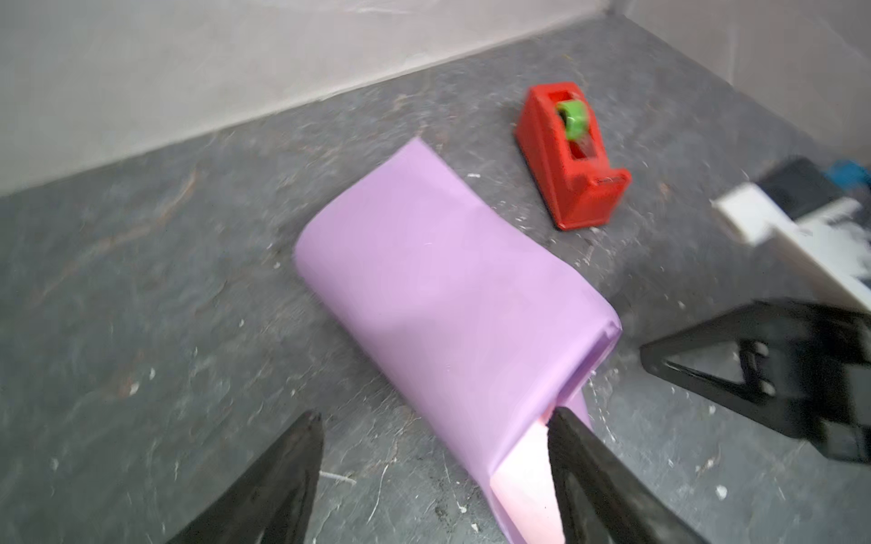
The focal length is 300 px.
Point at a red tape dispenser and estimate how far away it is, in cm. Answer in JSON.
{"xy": [582, 187], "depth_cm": 29.0}
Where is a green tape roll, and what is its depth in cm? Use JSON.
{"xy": [573, 108], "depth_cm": 31.7}
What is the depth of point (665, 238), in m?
0.337
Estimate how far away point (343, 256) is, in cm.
22.1
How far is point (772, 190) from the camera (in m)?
0.177
